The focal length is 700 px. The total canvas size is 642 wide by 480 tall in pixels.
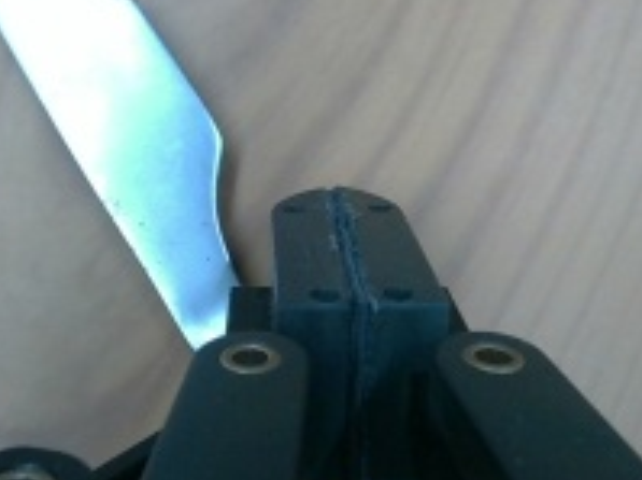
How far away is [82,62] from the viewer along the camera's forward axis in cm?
11.0

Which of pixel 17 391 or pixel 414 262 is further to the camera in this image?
pixel 17 391

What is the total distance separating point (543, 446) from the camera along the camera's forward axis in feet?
0.20

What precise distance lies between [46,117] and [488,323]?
7.8 centimetres

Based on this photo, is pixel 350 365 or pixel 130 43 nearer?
pixel 350 365

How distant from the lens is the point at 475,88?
0.370ft

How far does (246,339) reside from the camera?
0.08 metres

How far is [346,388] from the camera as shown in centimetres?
8.1

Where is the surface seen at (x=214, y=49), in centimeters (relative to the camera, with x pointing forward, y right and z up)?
(11.2, -1.7, 3.0)

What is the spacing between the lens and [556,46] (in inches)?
4.46

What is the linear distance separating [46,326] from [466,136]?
0.240 ft

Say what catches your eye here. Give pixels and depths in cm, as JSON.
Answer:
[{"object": "knife", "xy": [111, 117], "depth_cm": 11.0}]

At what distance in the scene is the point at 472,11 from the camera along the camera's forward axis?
0.11 m

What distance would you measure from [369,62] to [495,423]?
6.6cm

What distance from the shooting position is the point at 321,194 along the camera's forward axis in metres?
0.11

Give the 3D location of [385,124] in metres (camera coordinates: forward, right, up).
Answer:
(0.112, 0.010, 0.018)
